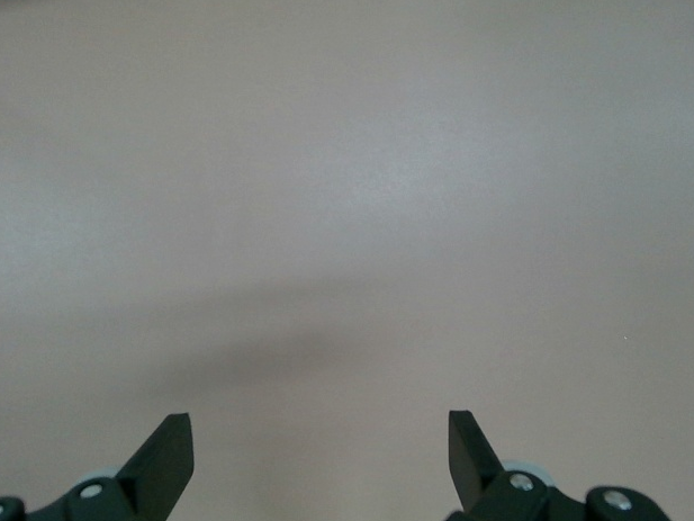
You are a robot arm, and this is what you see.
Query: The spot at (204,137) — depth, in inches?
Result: Approximately 23.8 inches.
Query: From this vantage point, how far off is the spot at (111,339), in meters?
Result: Somewhere near 0.635 meters.
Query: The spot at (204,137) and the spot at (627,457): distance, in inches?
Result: Looks like 30.6 inches.
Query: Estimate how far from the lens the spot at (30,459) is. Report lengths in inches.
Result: About 25.8 inches.
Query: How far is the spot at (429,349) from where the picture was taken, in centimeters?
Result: The spot at (429,349) sits about 63.2 centimeters away.
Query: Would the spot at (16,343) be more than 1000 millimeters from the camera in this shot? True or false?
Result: False
